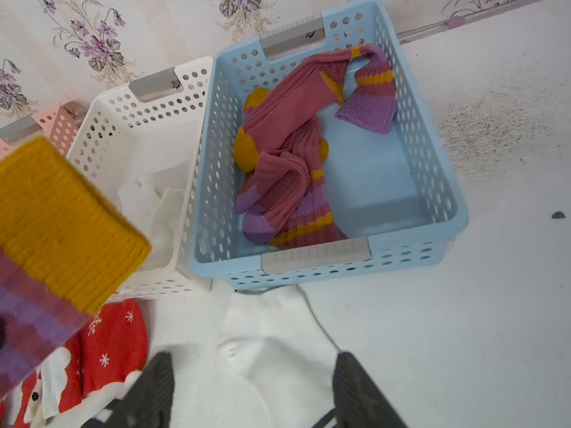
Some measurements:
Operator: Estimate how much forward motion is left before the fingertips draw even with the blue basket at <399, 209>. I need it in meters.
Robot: The blue basket at <399, 209>: 0.210 meters.
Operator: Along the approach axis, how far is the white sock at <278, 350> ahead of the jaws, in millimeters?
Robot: Roughly 132 millimeters ahead of the tips.
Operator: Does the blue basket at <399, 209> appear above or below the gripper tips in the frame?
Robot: The blue basket at <399, 209> appears above the gripper tips in the frame.
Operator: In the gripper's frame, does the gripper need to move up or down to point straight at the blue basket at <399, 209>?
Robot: Shift down.
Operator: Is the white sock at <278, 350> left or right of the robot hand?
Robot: The white sock at <278, 350>? right.
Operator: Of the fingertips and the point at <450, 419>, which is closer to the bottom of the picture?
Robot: The point at <450, 419> is closer to the bottom edge than the fingertips.
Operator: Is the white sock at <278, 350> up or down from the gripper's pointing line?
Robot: The gripper should go down.
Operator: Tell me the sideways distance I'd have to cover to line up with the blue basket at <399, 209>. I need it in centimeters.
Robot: Just about 14.6 centimeters right.
